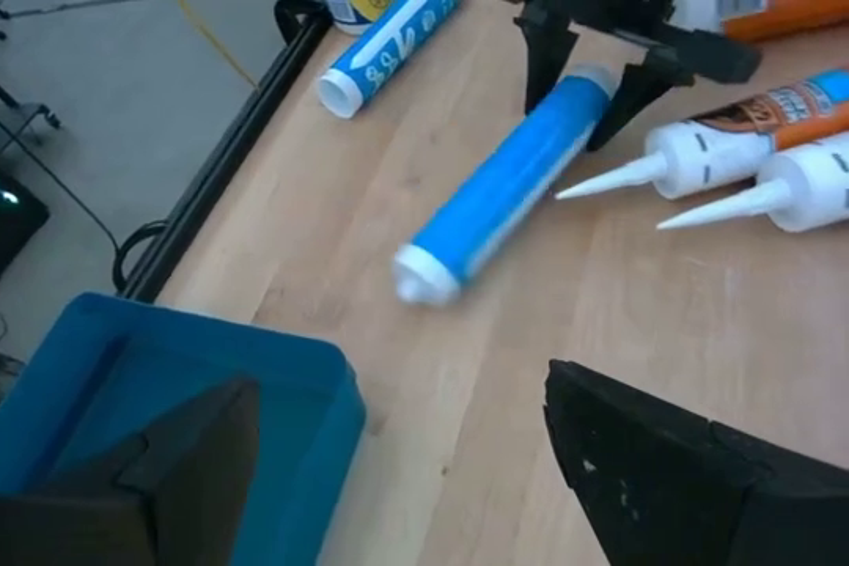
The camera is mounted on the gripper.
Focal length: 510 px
**If this photo were mirrored by mistake, on which side of the orange tube at [747, 25] would the blue tube at [436, 264] appear, right or left?**
right

**If the image were flipped so that left becomes right, which side of the blue tube at [436, 264] would the orange tube at [747, 25] be on, right or left?**
left

